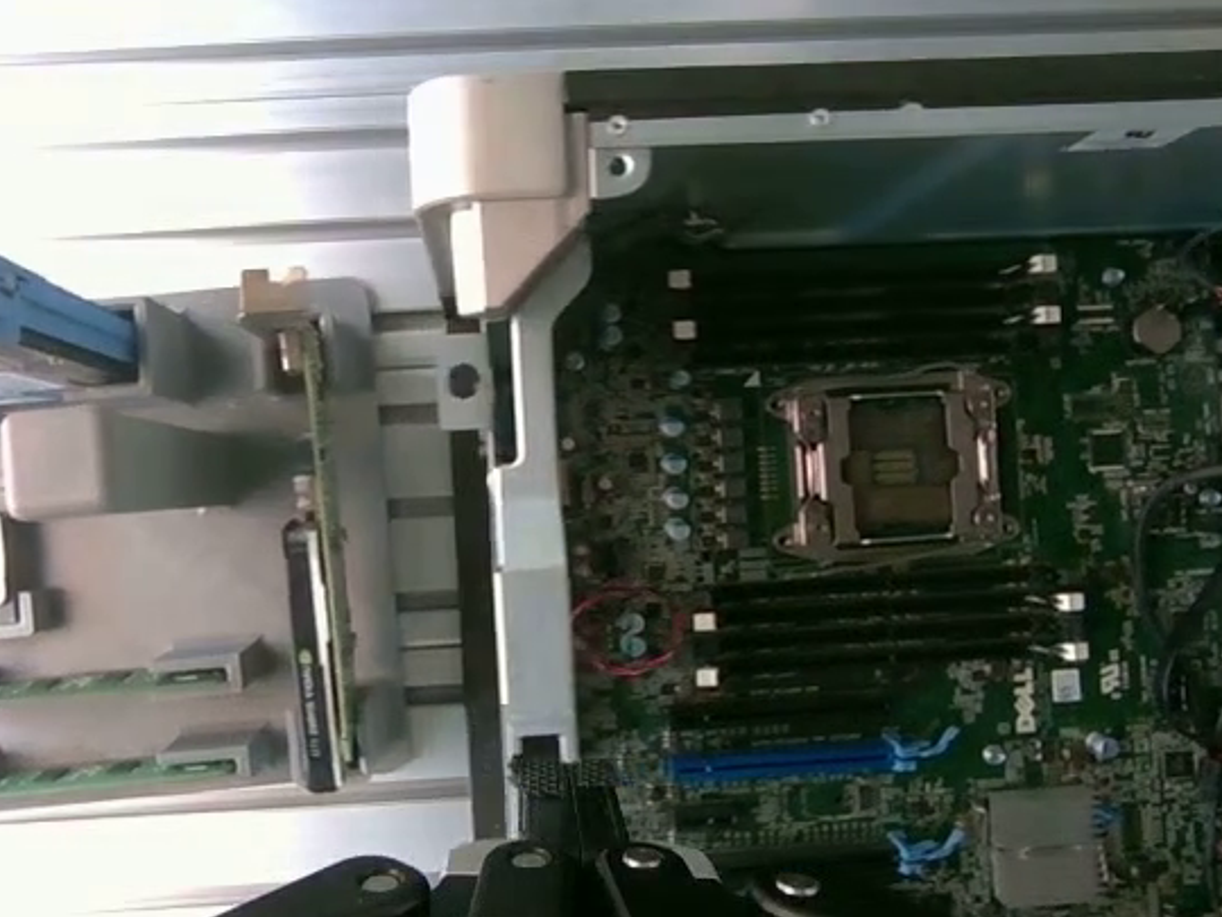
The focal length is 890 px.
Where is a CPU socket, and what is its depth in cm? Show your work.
Pixel: (897, 474)
Endpoints: (796, 471), (997, 460)
Size in the image = √((997 − 796)² + (471 − 460)²) = 201 px
Actual size ≈ 8.4 cm
Distance = focal length × actual size ÷ size in the image = 890 × 8.4 ÷ 201 = 37.2 cm
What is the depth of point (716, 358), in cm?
36.3
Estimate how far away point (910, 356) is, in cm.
36.4
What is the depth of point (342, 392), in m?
0.38
